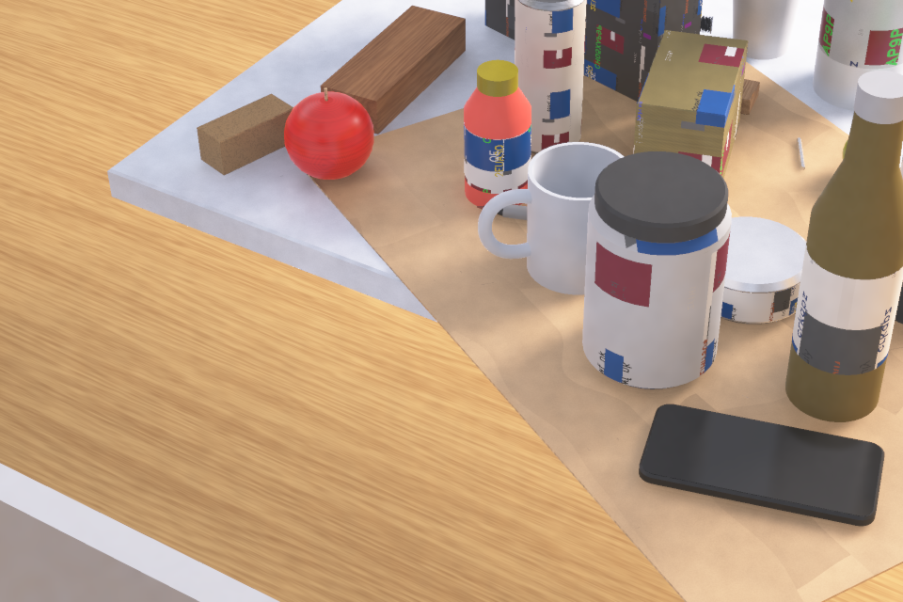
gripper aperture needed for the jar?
About 8.6cm.
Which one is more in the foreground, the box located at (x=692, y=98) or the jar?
The jar.
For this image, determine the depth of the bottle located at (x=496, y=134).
About 118.0cm.
